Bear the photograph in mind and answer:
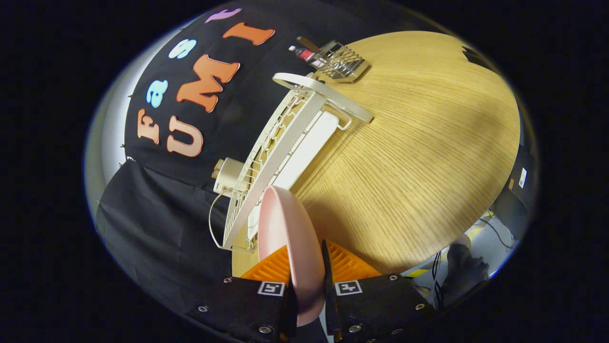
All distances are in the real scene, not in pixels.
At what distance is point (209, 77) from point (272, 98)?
40.5 centimetres

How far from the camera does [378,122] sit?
0.158m

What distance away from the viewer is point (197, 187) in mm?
934

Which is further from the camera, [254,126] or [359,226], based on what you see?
[254,126]

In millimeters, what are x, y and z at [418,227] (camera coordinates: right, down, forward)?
(72, 38, 79)

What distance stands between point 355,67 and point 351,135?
163 millimetres

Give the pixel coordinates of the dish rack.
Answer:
[280, 147]

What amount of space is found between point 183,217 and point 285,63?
1223 mm

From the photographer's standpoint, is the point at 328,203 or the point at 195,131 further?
the point at 195,131

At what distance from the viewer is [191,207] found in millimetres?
839

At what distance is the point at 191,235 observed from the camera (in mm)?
737

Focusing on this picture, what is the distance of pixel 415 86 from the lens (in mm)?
122

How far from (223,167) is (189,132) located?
0.456m

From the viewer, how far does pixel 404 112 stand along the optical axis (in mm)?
129

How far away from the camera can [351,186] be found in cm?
15.4

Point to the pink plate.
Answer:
(290,238)

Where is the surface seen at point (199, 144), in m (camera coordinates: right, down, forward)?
(-0.692, -0.238, 0.782)

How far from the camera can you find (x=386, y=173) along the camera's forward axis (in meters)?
0.123

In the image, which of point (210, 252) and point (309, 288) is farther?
point (210, 252)
